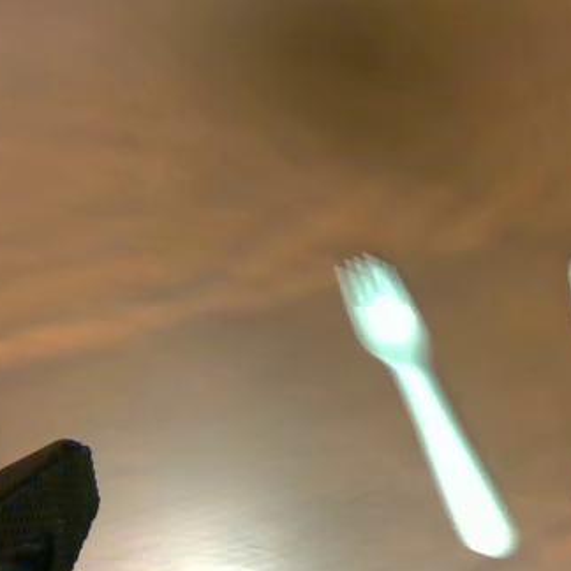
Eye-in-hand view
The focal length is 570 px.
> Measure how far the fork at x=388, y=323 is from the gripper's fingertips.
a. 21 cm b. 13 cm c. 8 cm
a
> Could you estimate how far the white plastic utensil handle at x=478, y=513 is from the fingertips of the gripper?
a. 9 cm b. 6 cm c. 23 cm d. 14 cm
c
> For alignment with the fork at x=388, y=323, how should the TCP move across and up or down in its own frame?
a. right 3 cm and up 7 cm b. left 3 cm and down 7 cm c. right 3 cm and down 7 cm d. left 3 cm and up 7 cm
c
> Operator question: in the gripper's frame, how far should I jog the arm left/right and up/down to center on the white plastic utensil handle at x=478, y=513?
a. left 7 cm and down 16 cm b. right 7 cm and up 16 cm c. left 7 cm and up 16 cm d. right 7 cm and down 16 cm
d
